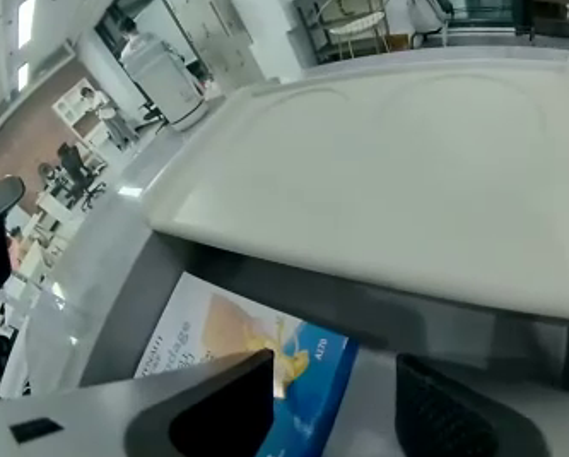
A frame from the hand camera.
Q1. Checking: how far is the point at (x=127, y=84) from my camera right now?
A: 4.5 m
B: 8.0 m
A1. A

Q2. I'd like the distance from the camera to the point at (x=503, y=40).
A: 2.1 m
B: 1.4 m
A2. B

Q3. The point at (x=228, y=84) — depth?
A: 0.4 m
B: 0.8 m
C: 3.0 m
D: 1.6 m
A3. C

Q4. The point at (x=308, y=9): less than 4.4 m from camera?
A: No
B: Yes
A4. B

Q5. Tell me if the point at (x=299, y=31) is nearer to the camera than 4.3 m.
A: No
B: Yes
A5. B

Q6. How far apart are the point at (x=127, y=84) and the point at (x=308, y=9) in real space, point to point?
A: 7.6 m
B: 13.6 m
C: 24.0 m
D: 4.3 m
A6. D

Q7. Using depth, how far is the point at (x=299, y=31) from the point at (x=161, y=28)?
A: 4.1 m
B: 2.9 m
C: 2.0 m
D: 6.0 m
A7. B

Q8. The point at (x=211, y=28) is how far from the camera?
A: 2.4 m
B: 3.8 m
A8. A

